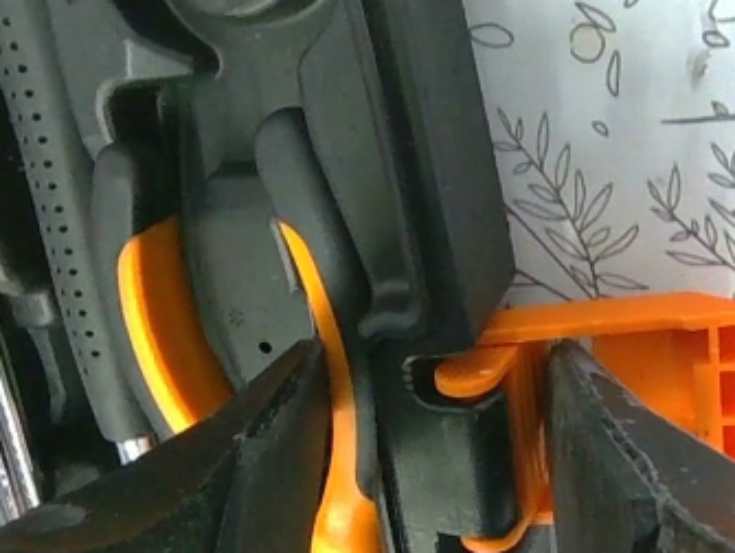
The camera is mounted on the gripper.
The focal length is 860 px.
**Question:** Give me the range from the camera to the surface at (x=586, y=433). (in centimetres)
**Answer:** It's roughly 9.9 centimetres from the lens.

**Question:** checking depth order, the surface at (x=31, y=393) or the surface at (x=266, y=494) nearer the camera?
**Answer:** That would be the surface at (x=266, y=494).

**Question:** Estimate the real-world distance between the surface at (x=165, y=88) and the surface at (x=266, y=494). (in centimetres)
**Answer:** I get 9.0 centimetres.

**Question:** How far back from the lens is the surface at (x=165, y=88)? (in centimetres)
**Answer:** About 16.0 centimetres from the camera.

**Question:** Estimate how far from the lens the surface at (x=518, y=521) is. (in centimetres)
**Answer:** Close to 14.4 centimetres.

**Question:** What's the 3D distance the surface at (x=31, y=393) to the surface at (x=586, y=433)? (in centimetres)
**Answer:** approx 13.0 centimetres

**Question:** Given the surface at (x=632, y=187) and the surface at (x=119, y=418), return the one closer to the camera.
**Answer:** The surface at (x=632, y=187) is closer.

